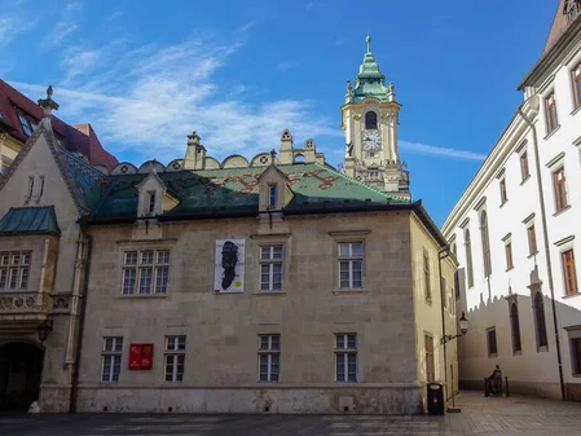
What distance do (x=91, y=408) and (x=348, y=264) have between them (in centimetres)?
1177

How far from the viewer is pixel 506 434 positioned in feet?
49.6

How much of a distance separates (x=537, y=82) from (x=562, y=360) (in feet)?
45.1

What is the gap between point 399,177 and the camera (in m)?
78.3

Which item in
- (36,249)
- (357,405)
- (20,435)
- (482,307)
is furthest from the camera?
(482,307)

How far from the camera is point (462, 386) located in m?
40.9

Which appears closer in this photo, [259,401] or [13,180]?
[259,401]

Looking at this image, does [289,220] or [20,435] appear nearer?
[20,435]

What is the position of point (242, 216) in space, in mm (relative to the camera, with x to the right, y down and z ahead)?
(-2001, -53, 24328)

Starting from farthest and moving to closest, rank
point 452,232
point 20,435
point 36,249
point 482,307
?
point 452,232 > point 482,307 > point 36,249 > point 20,435

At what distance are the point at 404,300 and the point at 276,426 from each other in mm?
7295

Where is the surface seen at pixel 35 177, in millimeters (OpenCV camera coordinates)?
(-11557, -1822, 26836)

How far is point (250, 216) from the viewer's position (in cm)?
2431

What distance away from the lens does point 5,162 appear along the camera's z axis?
126ft

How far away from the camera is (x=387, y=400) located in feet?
68.9

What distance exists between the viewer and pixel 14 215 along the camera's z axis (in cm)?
2618

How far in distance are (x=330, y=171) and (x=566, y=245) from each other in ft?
37.1

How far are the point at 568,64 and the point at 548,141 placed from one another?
3854 millimetres

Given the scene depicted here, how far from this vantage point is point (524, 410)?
2126 cm

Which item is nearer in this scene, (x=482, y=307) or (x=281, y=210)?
(x=281, y=210)

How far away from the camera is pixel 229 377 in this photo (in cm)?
2258

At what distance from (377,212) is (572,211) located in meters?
9.21

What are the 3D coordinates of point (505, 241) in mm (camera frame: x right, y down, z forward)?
(12941, 1406, 33966)
